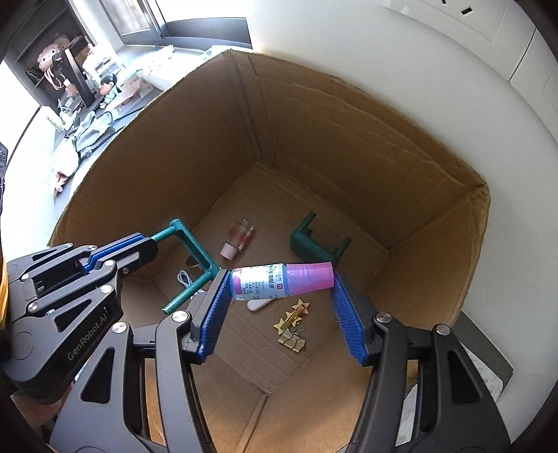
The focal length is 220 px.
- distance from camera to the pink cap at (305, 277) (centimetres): 10.1
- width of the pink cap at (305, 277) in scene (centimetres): 1.4
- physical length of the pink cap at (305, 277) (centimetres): 2.3
